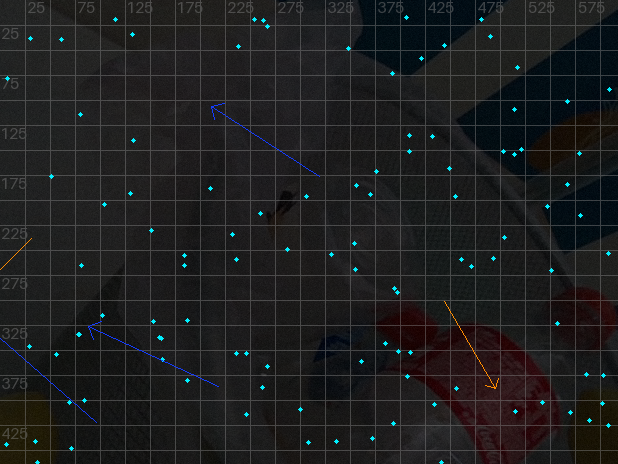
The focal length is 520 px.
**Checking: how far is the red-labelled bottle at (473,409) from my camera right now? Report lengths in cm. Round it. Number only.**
19

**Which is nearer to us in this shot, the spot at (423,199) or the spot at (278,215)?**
spot at (278,215)

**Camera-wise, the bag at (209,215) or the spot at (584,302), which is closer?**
bag at (209,215)

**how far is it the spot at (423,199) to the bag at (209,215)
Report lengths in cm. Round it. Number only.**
19

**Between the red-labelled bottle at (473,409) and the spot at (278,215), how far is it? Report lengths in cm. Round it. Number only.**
10

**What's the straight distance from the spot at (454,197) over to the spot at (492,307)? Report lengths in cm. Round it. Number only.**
7

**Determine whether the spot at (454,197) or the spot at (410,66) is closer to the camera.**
spot at (454,197)

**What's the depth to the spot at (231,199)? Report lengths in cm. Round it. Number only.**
11

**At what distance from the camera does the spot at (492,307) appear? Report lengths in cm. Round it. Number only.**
30

